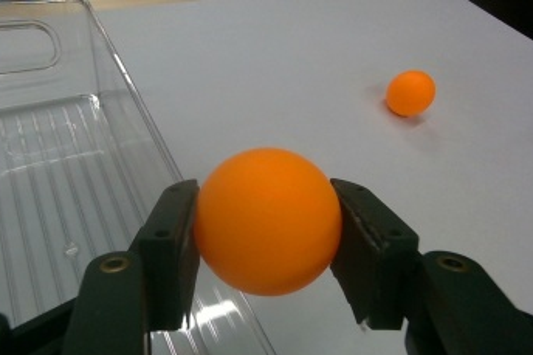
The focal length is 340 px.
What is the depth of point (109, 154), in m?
0.224
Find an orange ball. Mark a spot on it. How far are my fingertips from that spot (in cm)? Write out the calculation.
Where the fingertips would meet: pixel (261, 205), depth ≈ 11.2 cm
Orange ball: pixel (412, 89), depth ≈ 28.5 cm
Ahead = object depth - fingertip depth = 28.5 - 11.2 = 17.3 cm
Right of the fingertips ≈ 14.6 cm
Down from the fingertips ≈ -8.9 cm
Distance = √(ahead² + right² + down²) = √(17.3² + 14.6² + (-8.9)²) = 24.3 cm
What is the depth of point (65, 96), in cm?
24.7
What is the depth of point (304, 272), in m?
0.077
